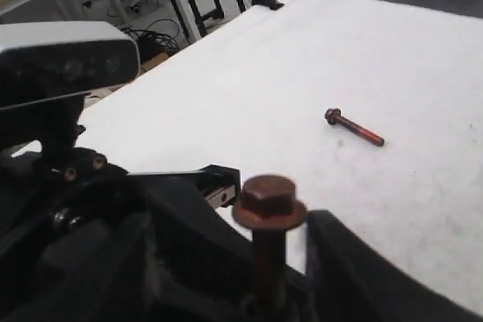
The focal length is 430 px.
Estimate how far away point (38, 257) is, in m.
0.149
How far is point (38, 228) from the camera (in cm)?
14.9
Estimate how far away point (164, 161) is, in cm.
53.9
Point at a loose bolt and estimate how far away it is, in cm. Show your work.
Location: (354, 127)
Endpoints: (325, 112), (384, 141)
Apparent size = sqrt((384 - 325)^2 + (141 - 112)^2) = 66 px
Real size: about 7.4 cm
Depth = focal length * real size / apparent size = 430 * 7.4 / 66 = 48.2 cm
